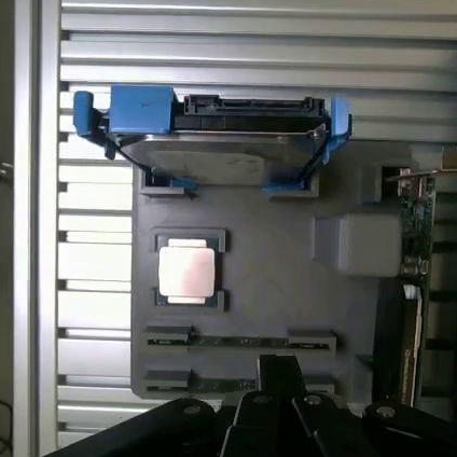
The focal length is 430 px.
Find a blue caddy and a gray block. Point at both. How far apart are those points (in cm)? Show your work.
Blue caddy: at (143, 105), depth ≈ 17.8 cm
Gray block: at (360, 245), depth ≈ 19.3 cm
Difference in the image plane ≈ 11.2 cm
Depth difference = 19.3 - 17.8 = 1.5 cm
Straight-line distance = √(difference in the image plane² + depth difference²) = √(11.2² + 1.5²) = 11.3 cm
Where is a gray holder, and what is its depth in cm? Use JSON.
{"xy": [264, 294], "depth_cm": 33.3}
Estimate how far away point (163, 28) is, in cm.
33.6
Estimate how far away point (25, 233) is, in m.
0.35
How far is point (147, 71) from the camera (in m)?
0.34
